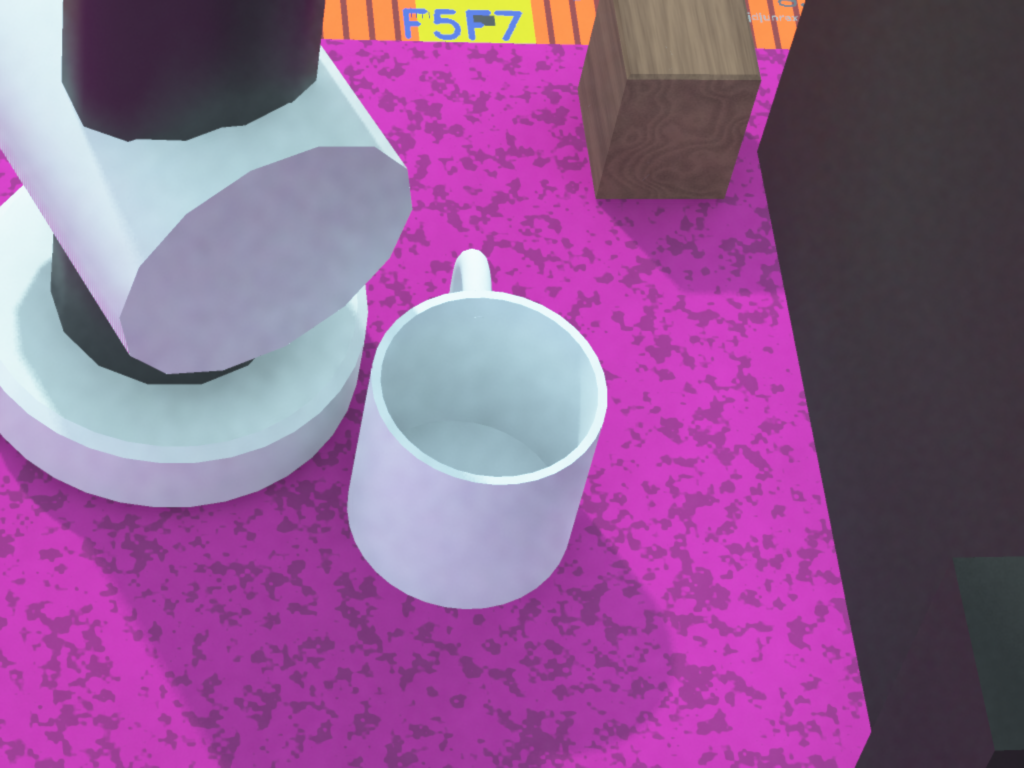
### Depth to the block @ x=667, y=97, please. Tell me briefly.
120 centimetres.

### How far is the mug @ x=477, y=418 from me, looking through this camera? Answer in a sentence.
That's 117 centimetres.

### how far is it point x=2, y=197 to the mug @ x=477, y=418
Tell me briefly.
About 19 centimetres apart.

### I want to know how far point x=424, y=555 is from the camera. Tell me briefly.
About 111 centimetres.

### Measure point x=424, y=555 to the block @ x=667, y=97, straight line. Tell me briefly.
About 20 centimetres apart.

